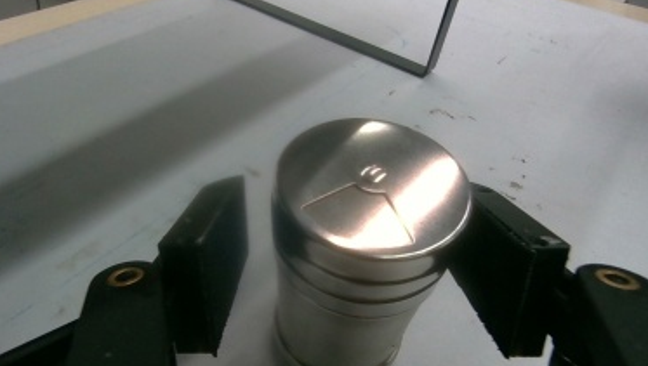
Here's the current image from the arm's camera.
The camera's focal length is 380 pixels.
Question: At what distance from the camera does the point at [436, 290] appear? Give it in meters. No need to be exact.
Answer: The camera is 0.15m from the point at [436, 290].

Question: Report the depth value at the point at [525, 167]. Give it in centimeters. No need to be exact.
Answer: Looks like 21cm.

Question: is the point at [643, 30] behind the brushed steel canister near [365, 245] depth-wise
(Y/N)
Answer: Y.

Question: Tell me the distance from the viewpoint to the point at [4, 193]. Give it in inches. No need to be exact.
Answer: About 6in.

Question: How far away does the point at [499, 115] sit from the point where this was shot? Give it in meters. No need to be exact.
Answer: The camera is 0.24m from the point at [499, 115].

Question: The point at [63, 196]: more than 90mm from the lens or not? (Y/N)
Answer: Y.

